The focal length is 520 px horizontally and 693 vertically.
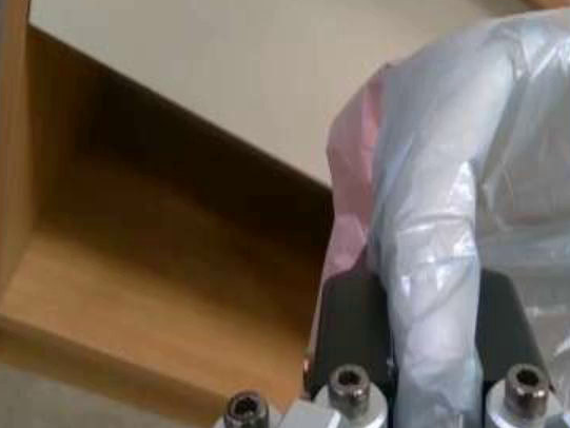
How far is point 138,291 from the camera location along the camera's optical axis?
0.509m

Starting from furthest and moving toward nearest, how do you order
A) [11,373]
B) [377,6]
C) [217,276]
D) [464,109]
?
[217,276] → [11,373] → [377,6] → [464,109]

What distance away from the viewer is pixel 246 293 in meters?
0.568

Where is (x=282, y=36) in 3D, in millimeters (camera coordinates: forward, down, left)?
(313, -79, 0)

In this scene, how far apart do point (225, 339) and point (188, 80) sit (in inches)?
9.60

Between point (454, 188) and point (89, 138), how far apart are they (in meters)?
0.557

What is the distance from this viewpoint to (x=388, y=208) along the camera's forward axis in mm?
98

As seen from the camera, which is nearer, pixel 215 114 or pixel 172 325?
pixel 215 114

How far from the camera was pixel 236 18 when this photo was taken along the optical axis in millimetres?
310

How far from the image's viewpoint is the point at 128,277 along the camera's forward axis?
51.3 cm

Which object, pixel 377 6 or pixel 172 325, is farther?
pixel 172 325

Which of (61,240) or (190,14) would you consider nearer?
(190,14)

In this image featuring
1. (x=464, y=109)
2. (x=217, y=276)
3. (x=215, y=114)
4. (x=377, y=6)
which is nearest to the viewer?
(x=464, y=109)

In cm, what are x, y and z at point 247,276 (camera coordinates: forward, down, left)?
(57.9, 5.2, 4.0)

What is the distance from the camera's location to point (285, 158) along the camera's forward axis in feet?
1.165

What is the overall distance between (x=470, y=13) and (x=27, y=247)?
1.312 ft

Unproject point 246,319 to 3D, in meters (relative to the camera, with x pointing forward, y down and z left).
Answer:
(0.547, 0.084, 0.039)

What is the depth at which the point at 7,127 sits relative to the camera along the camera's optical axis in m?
0.356

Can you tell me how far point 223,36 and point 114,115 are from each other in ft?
1.159

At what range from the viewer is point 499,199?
0.404 ft

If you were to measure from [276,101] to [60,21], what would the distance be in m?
0.127

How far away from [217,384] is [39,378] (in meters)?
0.158

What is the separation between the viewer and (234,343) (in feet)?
1.717
